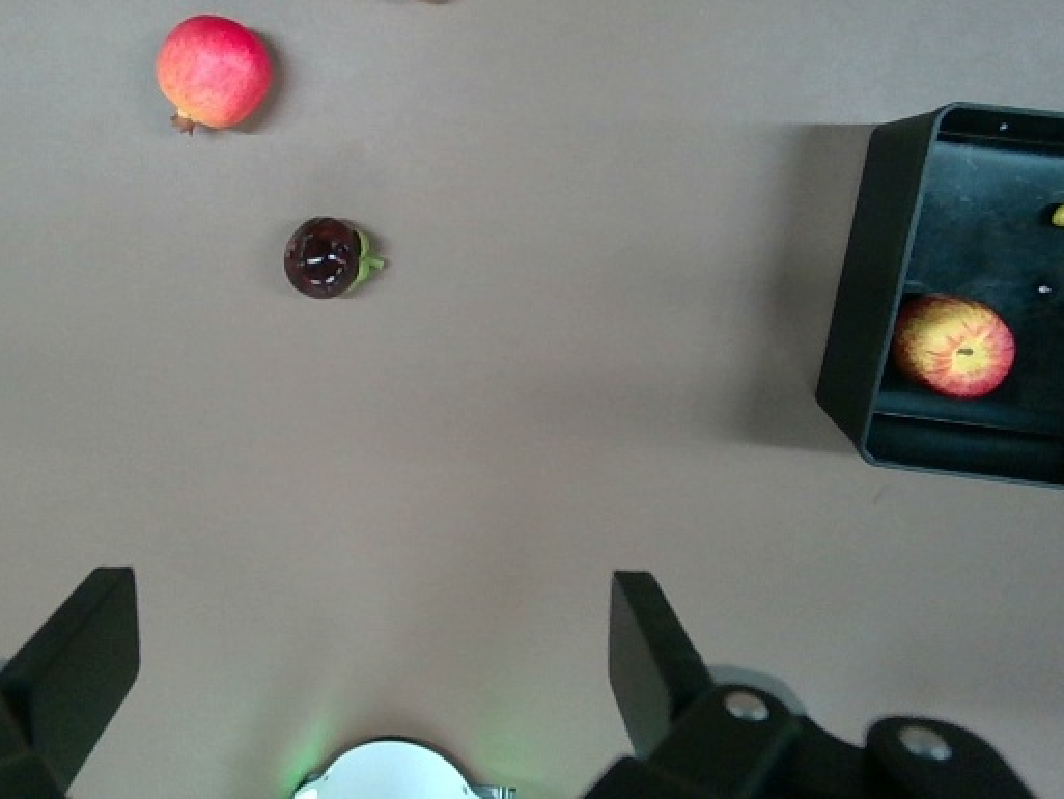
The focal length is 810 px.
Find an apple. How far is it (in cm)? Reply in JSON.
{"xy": [953, 345], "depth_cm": 55.5}
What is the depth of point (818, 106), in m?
0.596
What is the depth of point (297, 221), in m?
0.640
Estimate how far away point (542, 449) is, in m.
0.661
